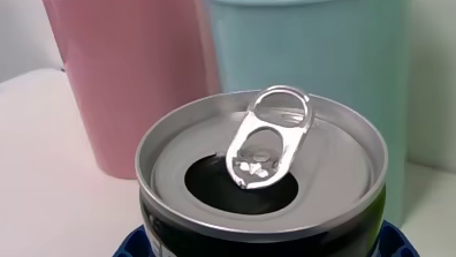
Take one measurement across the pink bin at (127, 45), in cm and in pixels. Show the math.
Actual size: about 14.3 cm
Edge pixels: (70, 82), (199, 37)
Apparent size = sqrt((199 - 70)^2 + (82 - 37)^2) = 137 px
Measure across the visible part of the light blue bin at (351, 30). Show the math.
Actual size: about 14.2 cm
Edge pixels: (222, 81), (407, 89)
Apparent size = sqrt((407 - 222)^2 + (89 - 81)^2) = 185 px
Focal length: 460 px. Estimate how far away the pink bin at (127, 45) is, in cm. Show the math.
Depth = focal length * actual size / apparent size = 460 * 14.3 / 137 = 48.0 cm
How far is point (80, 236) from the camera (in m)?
0.431
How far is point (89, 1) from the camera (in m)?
0.417
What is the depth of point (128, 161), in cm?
49.8
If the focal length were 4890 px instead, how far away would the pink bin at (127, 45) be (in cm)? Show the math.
Depth = focal length * actual size / apparent size = 4890 * 14.3 / 137 = 510.4 cm
